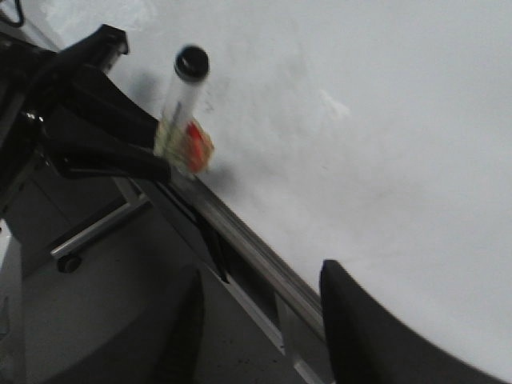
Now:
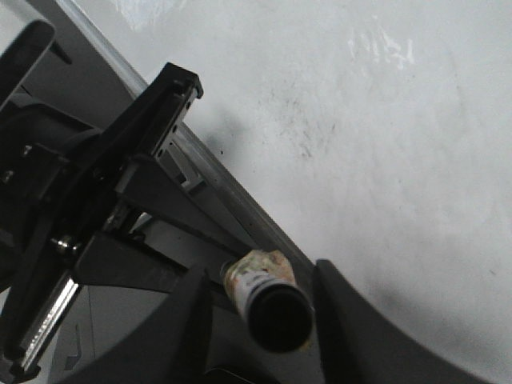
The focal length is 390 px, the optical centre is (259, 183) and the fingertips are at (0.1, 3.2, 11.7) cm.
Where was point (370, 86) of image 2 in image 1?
[247, 50]
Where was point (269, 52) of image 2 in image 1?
[181, 33]
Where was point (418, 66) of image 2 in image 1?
[275, 32]
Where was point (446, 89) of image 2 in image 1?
[291, 45]
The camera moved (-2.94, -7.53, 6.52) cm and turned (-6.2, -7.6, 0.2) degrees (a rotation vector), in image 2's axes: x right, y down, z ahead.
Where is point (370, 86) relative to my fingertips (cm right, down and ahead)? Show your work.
Same point in image 1: (247, 50)
Lens distortion: small
Without the rotation = (247, 50) rotated by (6.2, 7.6, -0.2) degrees = (299, 0)
Parallax in y = 0 - 86 = -86 px
Pixels from centre = 0 - 183 = -183 px
Depth = (focal length * move down - pixels from centre * move ahead) / parallax = (390 * (-7.53) - (-183) * 6.52) / (-86) = (-2936.7 - (-1193.16)) / (-86) = -1743.54 / (-86) = 20.3 cm
Right of the camera = (x - centre x) * depth / focal length = (370 - 259) * 20.3 / 390 = 5.8 cm
Down from the camera = (y - centre y) * depth / focal length = (86 - 183) * 20.3 / 390 = -5.0 cm
Offset = (right, down, depth) - fingertips = (5.8, -5.0, 20.3) - (0.1, 3.2, 11.7) = (5.7, -8.2, 8.6) cm
Between the fingers? no
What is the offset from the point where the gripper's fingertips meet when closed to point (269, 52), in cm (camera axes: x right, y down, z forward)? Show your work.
Same point in image 1: (181, 33)
Lens distortion: small
Without the rotation = (181, 33) rotated by (6.2, 7.6, -0.2) degrees = (231, -14)
Parallax in y = -14 - 52 = -66 px
Pixels from centre = -14 - 183 = -197 px
Depth = (focal length * move down - pixels from centre * move ahead) / parallax = (390 * (-7.53) - (-197) * 6.52) / (-66) = (-2936.7 - (-1284.44)) / (-66) = -1652.26 / (-66) = 25.0 cm
Right of the camera = (x - centre x) * depth / focal length = (269 - 259) * 25.0 / 390 = 0.6 cm
Down from the camera = (y - centre y) * depth / focal length = (52 - 183) * 25.0 / 390 = -8.4 cm
Offset = (right, down, depth) - fingertips = (0.6, -8.4, 25.0) - (0.1, 3.2, 11.7) = (0.5, -11.6, 13.3) cm
Between the fingers? no
